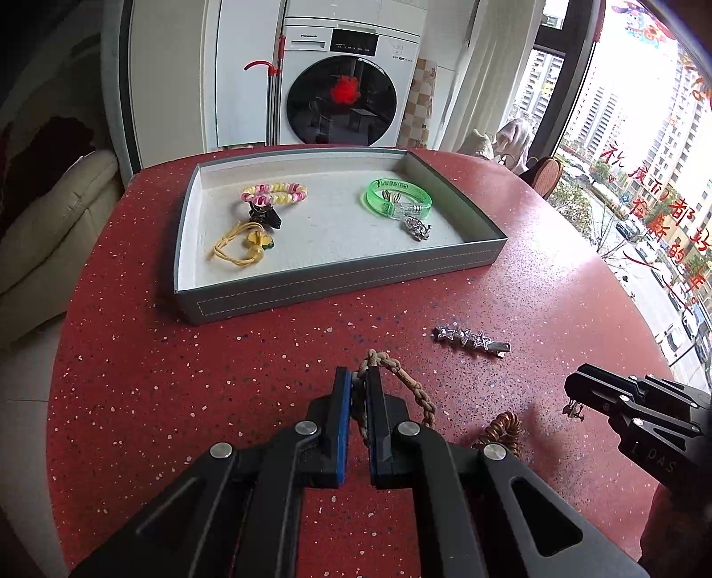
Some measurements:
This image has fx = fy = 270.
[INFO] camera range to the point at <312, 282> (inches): 7.2
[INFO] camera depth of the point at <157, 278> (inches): 7.5
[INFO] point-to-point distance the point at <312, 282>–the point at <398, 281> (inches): 3.0
